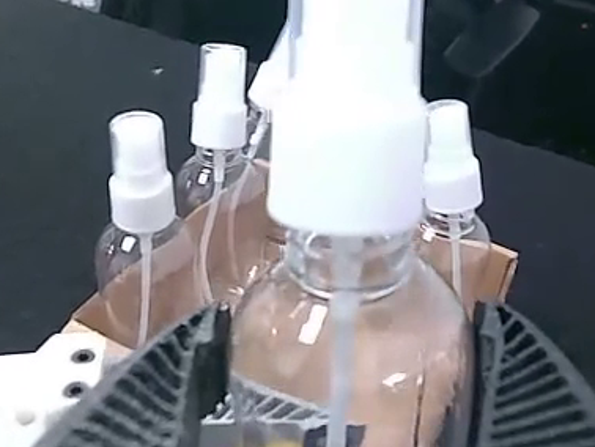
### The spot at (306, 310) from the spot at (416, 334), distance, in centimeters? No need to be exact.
2 centimetres

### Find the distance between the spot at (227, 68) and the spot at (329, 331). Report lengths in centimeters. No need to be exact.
19 centimetres

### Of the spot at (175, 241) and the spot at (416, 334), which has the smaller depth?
the spot at (416, 334)

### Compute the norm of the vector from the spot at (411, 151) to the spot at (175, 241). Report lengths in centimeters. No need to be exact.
16 centimetres

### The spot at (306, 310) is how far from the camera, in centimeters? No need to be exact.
12 centimetres

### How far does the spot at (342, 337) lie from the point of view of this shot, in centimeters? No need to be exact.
11 centimetres

